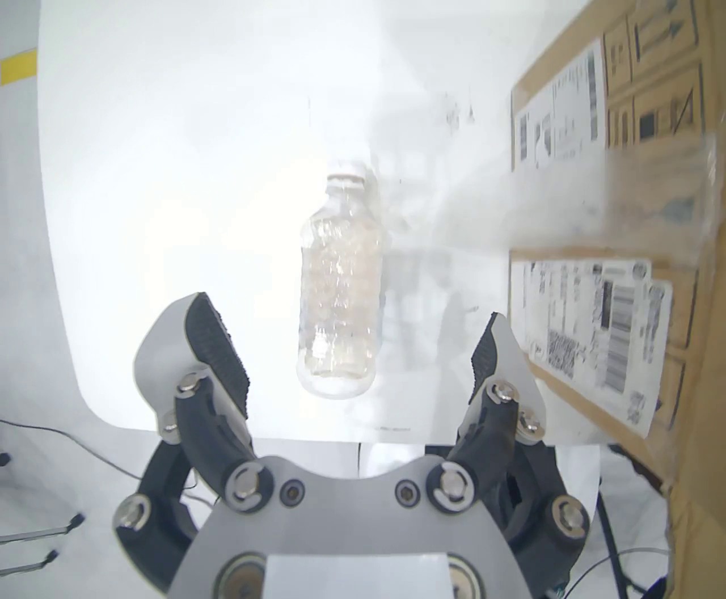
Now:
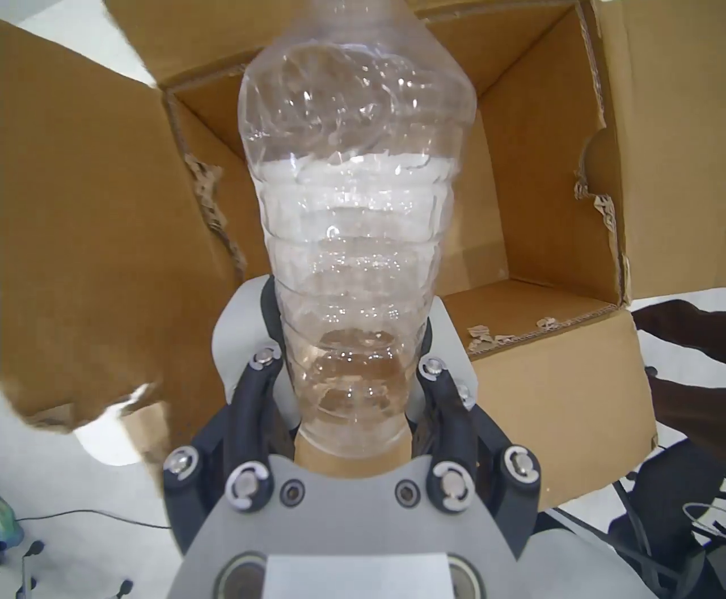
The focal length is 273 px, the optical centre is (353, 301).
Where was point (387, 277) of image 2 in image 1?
moved
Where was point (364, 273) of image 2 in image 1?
moved
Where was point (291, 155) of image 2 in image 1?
moved
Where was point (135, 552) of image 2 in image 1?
[92, 488]
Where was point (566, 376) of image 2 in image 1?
out of view
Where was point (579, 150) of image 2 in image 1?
out of view
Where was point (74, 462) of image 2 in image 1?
[60, 378]
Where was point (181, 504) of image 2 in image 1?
on the gripper
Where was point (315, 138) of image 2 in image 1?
moved
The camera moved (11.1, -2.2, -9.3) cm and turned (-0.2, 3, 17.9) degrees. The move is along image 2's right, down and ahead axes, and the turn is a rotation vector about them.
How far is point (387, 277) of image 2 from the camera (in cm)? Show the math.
Same point in image 1: it moved, so can't triangulate
Depth by eye: about 8.4 cm
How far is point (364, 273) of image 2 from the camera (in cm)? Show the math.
Same point in image 1: it moved, so can't triangulate
Depth by eye: about 8.3 cm
